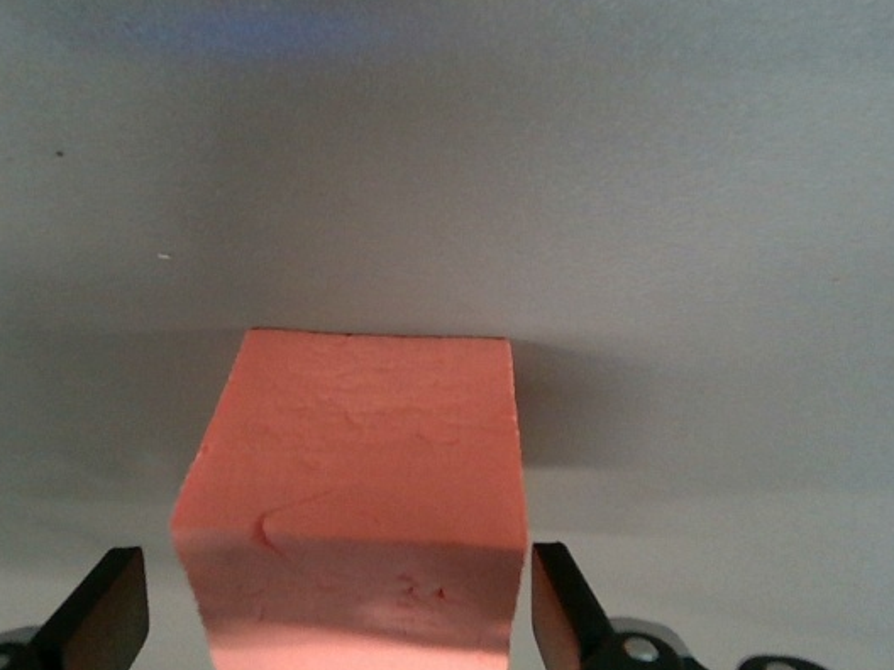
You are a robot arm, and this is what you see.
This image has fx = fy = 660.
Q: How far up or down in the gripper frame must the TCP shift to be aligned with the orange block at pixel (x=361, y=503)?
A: The orange block at pixel (x=361, y=503) is 3.1 cm up.
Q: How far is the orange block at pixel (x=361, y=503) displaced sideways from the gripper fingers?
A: Roughly 0.6 cm right for the orange block at pixel (x=361, y=503).
